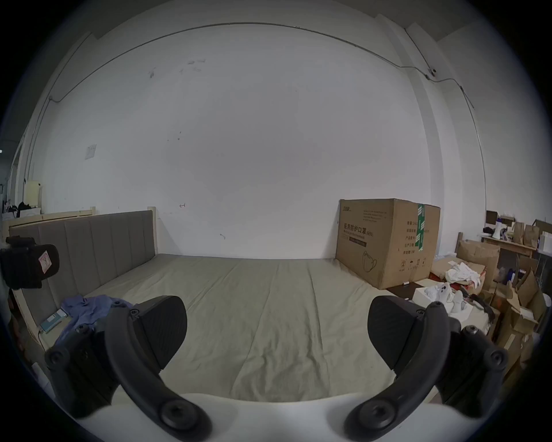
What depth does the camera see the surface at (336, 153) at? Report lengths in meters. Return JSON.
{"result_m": 1.218}
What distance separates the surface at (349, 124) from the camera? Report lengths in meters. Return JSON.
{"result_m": 1.200}
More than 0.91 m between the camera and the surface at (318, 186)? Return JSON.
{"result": true}
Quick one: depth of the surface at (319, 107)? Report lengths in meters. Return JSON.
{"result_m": 1.160}
